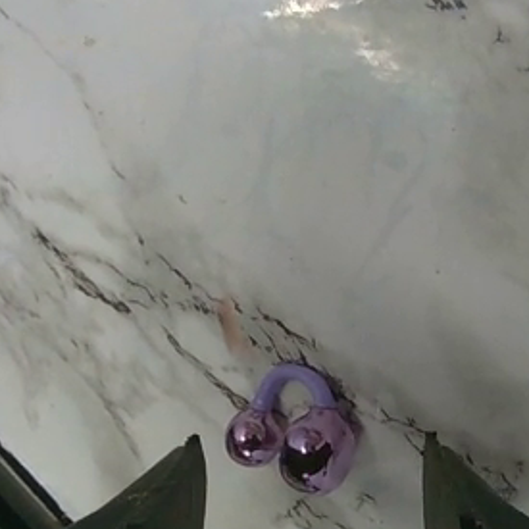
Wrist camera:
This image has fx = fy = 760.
**Question:** Teleop here, how wide is the purple earbud @ 314,449 so I can set the jaws? Use mm.
**Answer:** Around 25 millimeters across.

**Question:** Range to the purple earbud @ 314,449? Use mm.
**Answer:** I'd say 156 millimeters.

